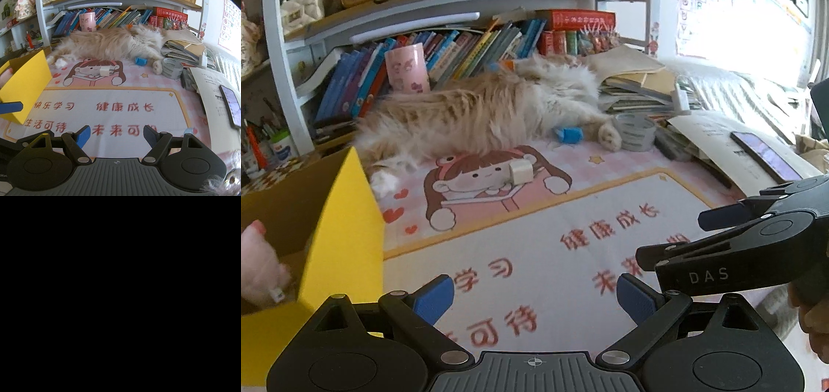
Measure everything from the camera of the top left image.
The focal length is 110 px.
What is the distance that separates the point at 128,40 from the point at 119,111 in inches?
11.12

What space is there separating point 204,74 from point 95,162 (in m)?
0.389

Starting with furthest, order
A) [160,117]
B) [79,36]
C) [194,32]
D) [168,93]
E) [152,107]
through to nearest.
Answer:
[194,32] → [79,36] → [168,93] → [152,107] → [160,117]

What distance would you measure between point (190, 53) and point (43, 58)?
54.4cm

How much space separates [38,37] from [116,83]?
0.856 metres

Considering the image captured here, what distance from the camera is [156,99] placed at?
0.914ft

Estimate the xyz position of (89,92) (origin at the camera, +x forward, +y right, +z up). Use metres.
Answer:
(0.299, -0.073, 0.020)

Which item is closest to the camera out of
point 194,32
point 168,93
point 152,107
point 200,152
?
point 200,152

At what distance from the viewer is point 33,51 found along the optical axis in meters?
0.517

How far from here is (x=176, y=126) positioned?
22.2 cm

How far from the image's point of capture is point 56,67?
1.307 ft

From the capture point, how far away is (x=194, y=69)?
302mm

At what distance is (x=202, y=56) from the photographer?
321mm

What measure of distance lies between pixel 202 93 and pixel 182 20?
20.84 inches

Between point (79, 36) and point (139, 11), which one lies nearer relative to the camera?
point (79, 36)

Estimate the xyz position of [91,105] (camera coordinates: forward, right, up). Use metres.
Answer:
(0.267, -0.061, -0.013)

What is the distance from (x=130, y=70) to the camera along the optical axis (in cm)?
37.5

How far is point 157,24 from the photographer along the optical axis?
54.0cm

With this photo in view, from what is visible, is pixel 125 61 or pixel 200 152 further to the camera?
pixel 125 61

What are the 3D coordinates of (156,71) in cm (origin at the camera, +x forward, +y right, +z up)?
(35.3, 13.3, 9.8)

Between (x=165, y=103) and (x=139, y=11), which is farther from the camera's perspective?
(x=139, y=11)

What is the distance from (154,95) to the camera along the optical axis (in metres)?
0.290
